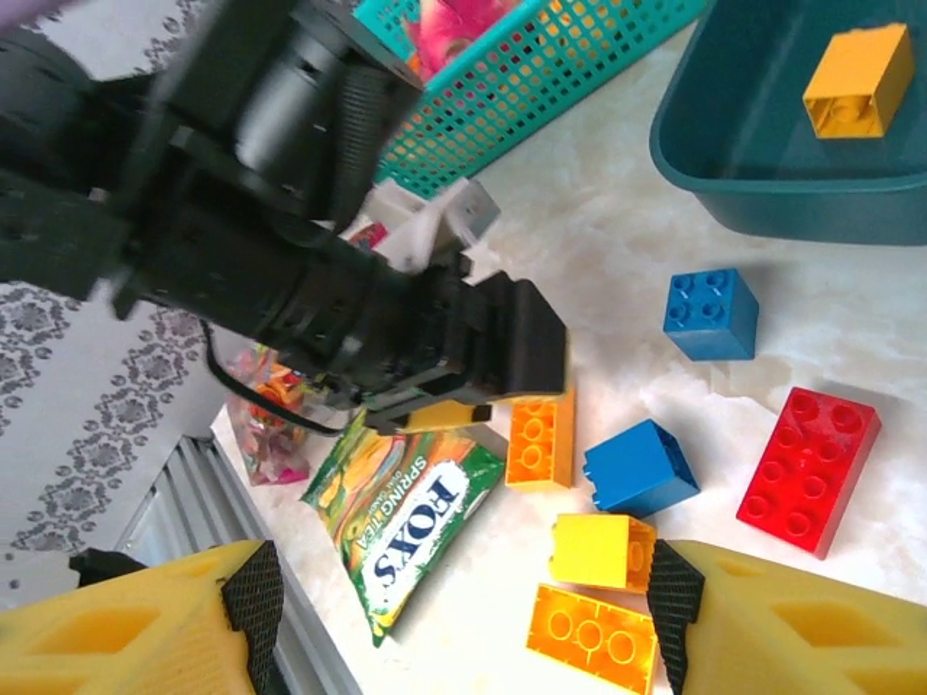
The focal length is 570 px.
Which direction, left or right, in the camera's frame, would you tell someone to slide the gripper so it sits level with the orange brick at column 587, row 630 side to side?
A: left B: right
B
From the camera's view, which side of the gripper, right or left, is opposite the side the orange brick at column 587, row 630 is on?
A: left B: right
A
